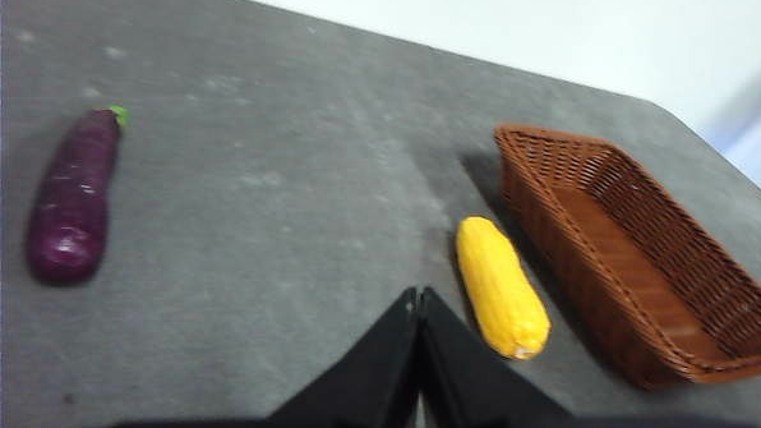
How much up or down, in gripper terms, separates the jaws' aim from the yellow corn cob, in centimeters? Round it.
down 14
Is the slim dark purple eggplant on the left or right of the gripper as seen in the photo?
left
What's the approach-axis offset to the yellow corn cob from the fingertips, in centimeters? Round it. Number only.
21
Must the end effector translate rightward to align with the yellow corn cob? Write 1 for yes and 0 for no.
1
Ignoring left-right and up-down, how far ahead of the fingers along the tool axis is the slim dark purple eggplant, in centimeters? Round it. Number only.
16
